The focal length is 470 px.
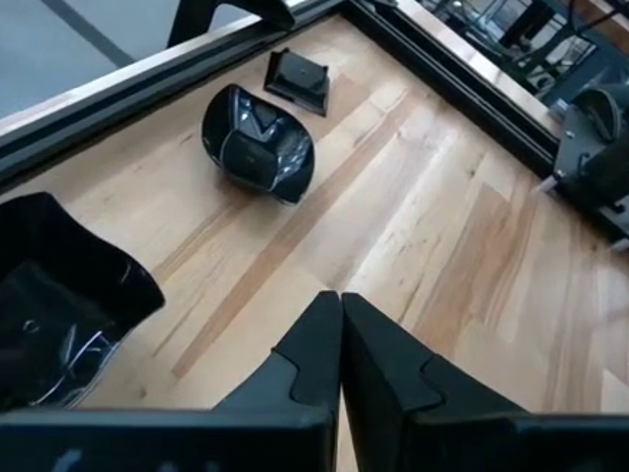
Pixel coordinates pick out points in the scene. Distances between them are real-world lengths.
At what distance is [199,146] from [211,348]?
15.0 centimetres

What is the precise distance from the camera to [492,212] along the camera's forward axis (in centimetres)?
45.8

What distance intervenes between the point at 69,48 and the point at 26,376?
5.248 ft

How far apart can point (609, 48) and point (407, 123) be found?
1.161 metres

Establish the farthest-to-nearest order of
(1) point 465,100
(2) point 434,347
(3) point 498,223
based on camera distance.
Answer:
(1) point 465,100 → (3) point 498,223 → (2) point 434,347

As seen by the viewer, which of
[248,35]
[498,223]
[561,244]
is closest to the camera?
[248,35]

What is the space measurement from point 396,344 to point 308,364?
1.7cm

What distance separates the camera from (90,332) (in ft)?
0.747

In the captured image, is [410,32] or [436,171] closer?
[436,171]

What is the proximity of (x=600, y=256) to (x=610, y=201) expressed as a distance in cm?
6.8

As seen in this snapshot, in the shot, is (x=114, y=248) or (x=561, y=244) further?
(x=561, y=244)

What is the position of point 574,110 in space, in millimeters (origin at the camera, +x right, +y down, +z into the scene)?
(356, -172, 644)

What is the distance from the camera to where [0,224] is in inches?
8.39

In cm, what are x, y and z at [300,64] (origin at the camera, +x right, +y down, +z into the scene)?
(-1.3, -15.7, 42.8)

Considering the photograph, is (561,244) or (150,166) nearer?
(150,166)

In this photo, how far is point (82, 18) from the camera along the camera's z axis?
5.237ft

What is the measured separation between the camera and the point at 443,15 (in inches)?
93.66

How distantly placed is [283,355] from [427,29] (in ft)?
2.073

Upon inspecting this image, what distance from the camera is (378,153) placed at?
16.80 inches

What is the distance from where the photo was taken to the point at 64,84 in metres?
1.402

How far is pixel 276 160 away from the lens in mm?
333

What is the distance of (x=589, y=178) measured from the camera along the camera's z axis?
528 mm

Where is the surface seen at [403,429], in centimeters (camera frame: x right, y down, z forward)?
(1.2, 2.6, 6.3)
